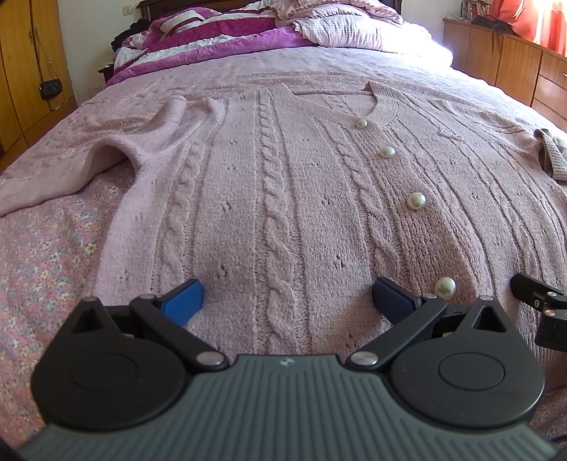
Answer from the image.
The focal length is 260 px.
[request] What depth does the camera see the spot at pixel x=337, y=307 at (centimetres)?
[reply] 12.9cm
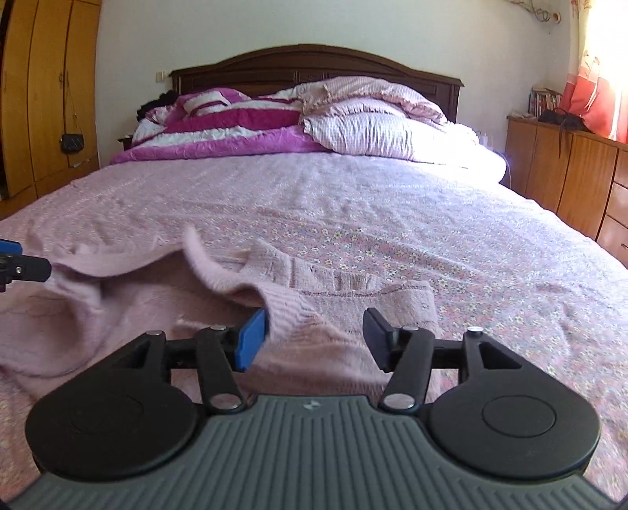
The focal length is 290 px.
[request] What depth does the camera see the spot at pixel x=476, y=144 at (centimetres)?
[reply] 112.0cm
